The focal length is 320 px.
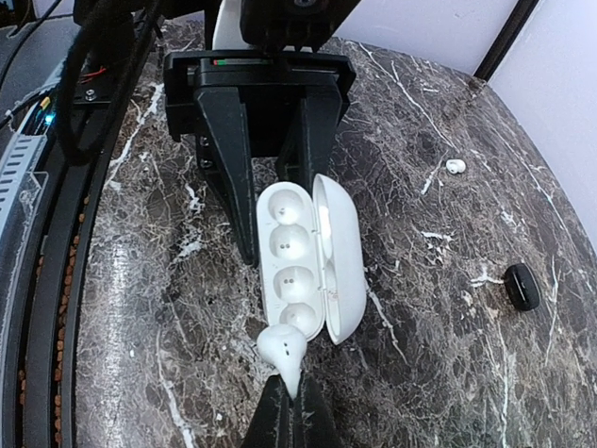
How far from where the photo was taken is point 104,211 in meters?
0.234

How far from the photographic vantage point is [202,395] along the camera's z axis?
0.599ft

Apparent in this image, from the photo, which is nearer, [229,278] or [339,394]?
[339,394]

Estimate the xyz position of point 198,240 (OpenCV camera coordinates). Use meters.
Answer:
(-0.078, 0.013, 0.243)

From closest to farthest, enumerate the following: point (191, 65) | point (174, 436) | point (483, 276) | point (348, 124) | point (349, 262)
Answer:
point (349, 262), point (191, 65), point (174, 436), point (483, 276), point (348, 124)

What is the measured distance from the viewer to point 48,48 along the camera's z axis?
0.338 meters

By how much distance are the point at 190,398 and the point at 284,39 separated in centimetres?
20.6

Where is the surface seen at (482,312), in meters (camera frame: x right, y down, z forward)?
(0.178, 0.085, 0.271)

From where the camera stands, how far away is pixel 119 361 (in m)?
0.179

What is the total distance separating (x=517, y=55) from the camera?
558 millimetres

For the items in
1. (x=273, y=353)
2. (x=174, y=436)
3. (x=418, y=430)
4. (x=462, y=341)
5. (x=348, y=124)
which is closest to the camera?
(x=273, y=353)

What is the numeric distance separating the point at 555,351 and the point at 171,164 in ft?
1.493

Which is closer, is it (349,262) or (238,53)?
(349,262)

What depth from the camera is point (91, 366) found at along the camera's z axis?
171mm

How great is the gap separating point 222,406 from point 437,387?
6.54 inches

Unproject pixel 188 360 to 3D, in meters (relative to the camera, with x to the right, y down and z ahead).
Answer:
(-0.073, 0.091, 0.193)

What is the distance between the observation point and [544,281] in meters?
0.319

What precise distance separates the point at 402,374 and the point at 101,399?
0.216 m

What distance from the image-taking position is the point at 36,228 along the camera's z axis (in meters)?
0.205

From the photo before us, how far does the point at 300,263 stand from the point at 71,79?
0.360 ft

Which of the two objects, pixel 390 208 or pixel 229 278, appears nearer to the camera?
pixel 229 278

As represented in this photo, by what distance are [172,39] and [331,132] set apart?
40.1 centimetres

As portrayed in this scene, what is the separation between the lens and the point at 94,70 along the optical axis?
1.030ft
